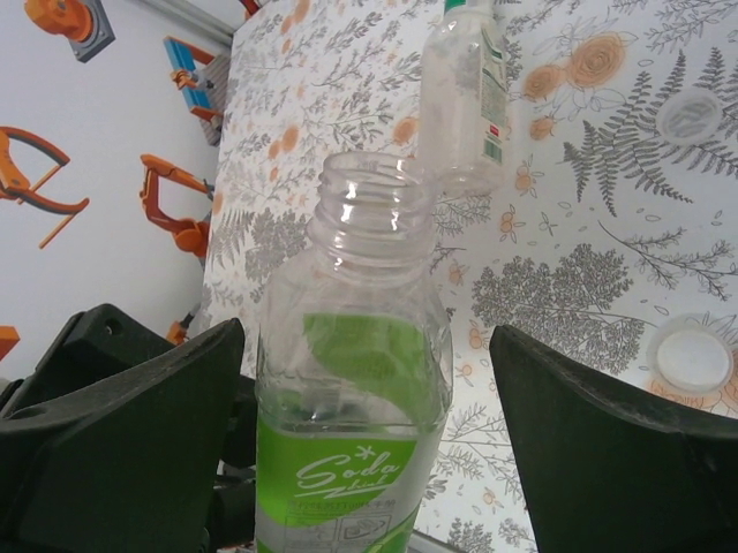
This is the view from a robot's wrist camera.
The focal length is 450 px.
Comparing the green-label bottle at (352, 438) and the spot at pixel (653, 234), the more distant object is the spot at pixel (653, 234).
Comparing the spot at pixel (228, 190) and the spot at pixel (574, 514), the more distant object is the spot at pixel (228, 190).
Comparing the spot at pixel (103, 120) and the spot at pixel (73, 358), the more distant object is the spot at pixel (103, 120).
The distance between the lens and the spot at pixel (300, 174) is 0.595 m.
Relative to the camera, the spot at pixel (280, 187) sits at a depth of 0.628 m.
